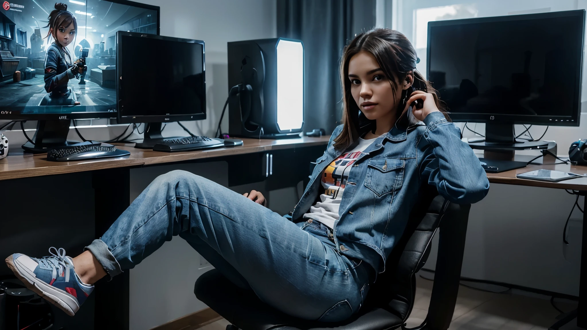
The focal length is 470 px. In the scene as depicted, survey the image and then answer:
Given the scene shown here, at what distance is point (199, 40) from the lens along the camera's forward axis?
198 cm

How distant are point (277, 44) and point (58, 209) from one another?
1145mm

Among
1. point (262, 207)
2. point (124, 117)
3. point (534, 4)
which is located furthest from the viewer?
point (534, 4)

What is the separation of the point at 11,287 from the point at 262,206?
972 millimetres

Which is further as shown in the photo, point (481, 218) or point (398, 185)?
point (481, 218)

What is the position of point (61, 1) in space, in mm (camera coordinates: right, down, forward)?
(-830, -586, 1667)

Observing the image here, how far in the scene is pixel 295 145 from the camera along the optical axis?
2018 millimetres

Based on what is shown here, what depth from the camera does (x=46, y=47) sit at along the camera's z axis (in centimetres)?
164

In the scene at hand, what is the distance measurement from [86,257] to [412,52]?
961mm

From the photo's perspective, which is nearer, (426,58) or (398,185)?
(398,185)

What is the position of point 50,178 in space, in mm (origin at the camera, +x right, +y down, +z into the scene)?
(-896, 50, 1719)

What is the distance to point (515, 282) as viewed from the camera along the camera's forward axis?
7.52ft

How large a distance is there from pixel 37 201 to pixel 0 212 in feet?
0.40

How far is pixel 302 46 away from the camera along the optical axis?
232cm

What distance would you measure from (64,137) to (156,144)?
1.07 ft

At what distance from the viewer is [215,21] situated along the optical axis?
93.3 inches

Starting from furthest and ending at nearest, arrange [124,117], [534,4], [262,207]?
[534,4]
[124,117]
[262,207]

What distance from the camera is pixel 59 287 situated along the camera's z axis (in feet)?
3.27

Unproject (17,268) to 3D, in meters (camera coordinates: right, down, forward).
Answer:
(-0.58, 0.22, 0.99)

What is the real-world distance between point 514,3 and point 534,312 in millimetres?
1433

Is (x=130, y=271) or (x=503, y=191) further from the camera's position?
(x=503, y=191)

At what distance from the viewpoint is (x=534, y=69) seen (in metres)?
1.78

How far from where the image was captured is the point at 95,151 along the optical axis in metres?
1.48
